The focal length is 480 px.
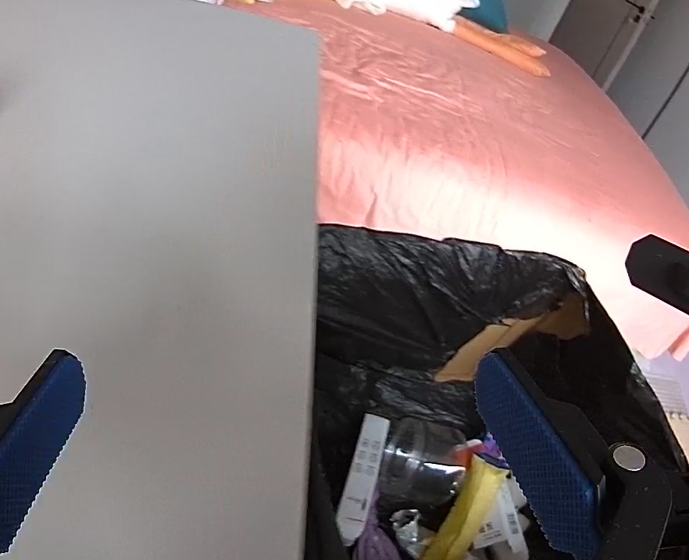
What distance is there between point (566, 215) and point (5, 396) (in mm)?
1095

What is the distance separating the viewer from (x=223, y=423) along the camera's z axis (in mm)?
170

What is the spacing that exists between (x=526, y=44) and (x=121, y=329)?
178.4 centimetres

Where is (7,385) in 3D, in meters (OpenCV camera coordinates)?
(-0.120, 0.042, 0.142)

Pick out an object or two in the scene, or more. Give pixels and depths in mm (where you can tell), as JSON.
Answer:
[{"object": "yellow wrapper", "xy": [460, 516], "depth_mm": 433}, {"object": "grey dresser", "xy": [46, 219], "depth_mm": 190}, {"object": "black bag", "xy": [437, 282], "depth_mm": 427}, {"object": "clear cup", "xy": [422, 460]}]

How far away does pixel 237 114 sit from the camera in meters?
0.29

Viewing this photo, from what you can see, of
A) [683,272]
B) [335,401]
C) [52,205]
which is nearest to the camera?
[683,272]

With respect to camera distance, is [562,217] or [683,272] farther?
[562,217]

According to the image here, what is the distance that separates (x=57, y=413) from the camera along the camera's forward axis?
0.291 feet

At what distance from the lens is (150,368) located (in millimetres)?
171

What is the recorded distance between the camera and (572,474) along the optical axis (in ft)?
0.24

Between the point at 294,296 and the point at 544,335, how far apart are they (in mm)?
391

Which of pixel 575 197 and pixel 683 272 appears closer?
pixel 683 272

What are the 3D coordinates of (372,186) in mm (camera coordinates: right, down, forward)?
(55, -179, 915)

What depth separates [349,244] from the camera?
391mm

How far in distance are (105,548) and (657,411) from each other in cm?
44.7

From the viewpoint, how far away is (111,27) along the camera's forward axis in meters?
0.31

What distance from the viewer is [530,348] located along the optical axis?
1.755 ft
